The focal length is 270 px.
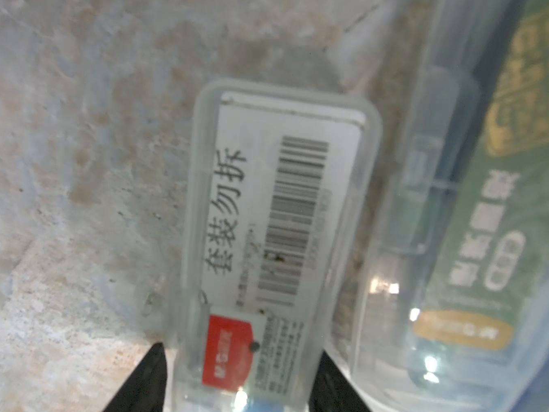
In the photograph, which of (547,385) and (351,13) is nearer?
(351,13)

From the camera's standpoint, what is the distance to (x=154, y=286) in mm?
90

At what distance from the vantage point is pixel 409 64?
0.072 meters

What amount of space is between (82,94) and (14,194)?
0.137 feet

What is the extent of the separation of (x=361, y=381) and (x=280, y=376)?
2.9 centimetres

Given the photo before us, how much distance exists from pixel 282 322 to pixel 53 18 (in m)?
0.103

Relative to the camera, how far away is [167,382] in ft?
0.302

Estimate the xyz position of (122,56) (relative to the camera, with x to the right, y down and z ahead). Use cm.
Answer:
(-4.2, -3.8, 6.9)

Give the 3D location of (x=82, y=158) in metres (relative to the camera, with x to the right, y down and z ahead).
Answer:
(-0.060, -0.014, 0.077)

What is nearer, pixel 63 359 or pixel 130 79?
pixel 130 79

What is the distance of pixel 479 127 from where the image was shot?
0.074m

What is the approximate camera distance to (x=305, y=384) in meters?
0.088

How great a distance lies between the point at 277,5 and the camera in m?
0.067

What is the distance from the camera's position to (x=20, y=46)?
6.7cm

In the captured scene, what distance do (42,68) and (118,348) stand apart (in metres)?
0.093

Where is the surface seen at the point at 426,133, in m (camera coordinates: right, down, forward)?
(0.038, -0.018, 0.077)

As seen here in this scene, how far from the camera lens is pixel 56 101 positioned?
0.235 ft

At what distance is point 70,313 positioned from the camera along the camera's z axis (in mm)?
93

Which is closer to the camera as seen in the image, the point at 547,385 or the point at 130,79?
the point at 130,79

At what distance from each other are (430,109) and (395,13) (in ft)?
0.076
